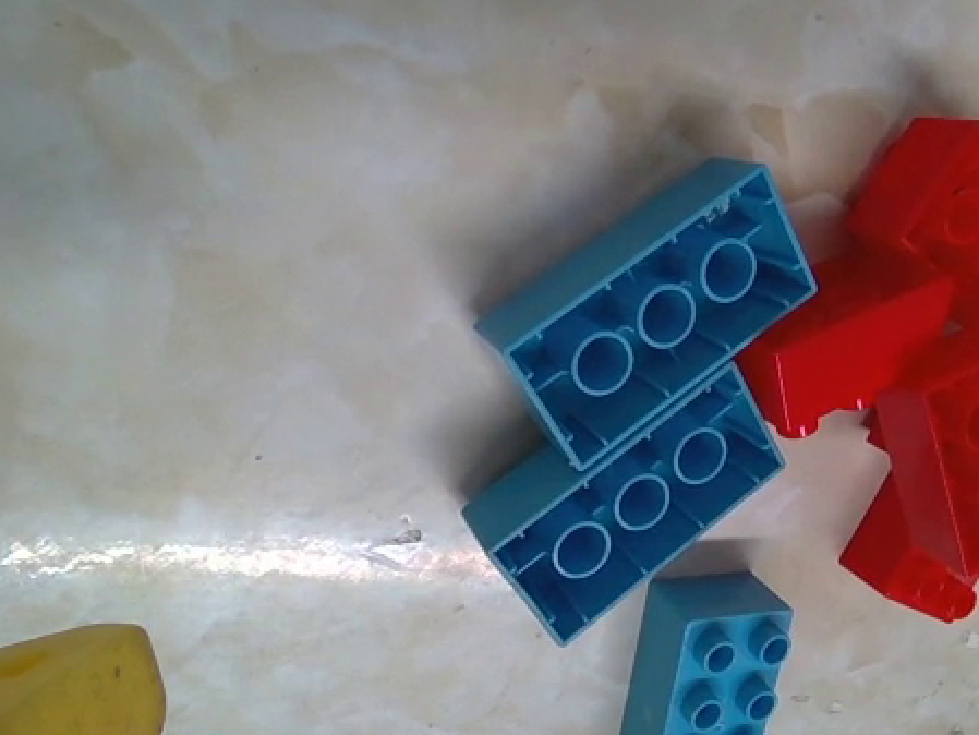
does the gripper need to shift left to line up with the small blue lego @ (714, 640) Nope.
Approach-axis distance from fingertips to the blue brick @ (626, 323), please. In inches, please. The blue brick @ (626, 323): 3.4in.
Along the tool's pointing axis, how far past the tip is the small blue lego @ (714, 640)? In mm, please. About 83mm.
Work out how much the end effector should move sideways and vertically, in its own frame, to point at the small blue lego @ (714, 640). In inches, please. Move 1.2in to the right and 2.9in down.
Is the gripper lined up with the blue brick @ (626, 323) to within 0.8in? Yep.
